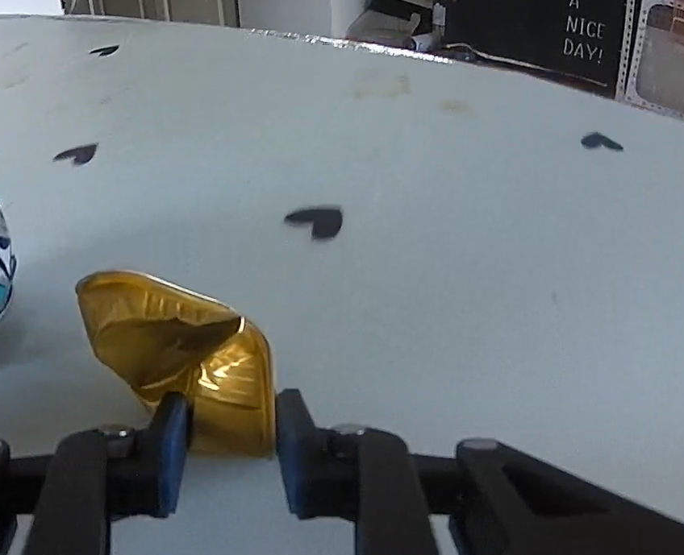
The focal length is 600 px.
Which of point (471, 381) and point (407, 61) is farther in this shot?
point (407, 61)

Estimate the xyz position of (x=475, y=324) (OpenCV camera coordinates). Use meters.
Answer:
(0.049, 0.017, 0.214)

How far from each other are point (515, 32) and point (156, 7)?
5.120 ft

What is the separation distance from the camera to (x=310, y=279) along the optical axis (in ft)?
0.766

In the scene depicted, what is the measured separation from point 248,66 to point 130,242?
24.1 cm

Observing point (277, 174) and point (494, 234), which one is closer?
point (494, 234)

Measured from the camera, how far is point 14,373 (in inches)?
7.38

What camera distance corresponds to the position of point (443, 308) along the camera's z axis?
0.221 m

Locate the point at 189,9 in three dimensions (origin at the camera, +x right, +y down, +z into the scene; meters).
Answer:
(-0.619, -1.146, 2.314)

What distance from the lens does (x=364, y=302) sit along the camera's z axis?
22.3cm

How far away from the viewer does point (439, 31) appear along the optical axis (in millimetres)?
1996

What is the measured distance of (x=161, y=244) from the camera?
0.251 meters

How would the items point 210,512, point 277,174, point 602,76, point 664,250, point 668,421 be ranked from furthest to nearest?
point 602,76
point 277,174
point 664,250
point 668,421
point 210,512

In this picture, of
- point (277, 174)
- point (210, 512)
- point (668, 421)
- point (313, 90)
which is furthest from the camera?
point (313, 90)

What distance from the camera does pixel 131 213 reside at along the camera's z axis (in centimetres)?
27.3

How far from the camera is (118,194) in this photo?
28.6 cm

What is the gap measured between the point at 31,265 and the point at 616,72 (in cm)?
189.8

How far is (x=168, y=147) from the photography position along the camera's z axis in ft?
1.071

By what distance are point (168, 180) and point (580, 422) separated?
0.227 metres

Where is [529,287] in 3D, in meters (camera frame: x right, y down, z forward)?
(0.075, 0.004, 0.231)

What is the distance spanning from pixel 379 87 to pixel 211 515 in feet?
1.096

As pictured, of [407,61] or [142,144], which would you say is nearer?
[142,144]

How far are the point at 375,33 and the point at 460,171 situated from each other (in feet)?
6.515
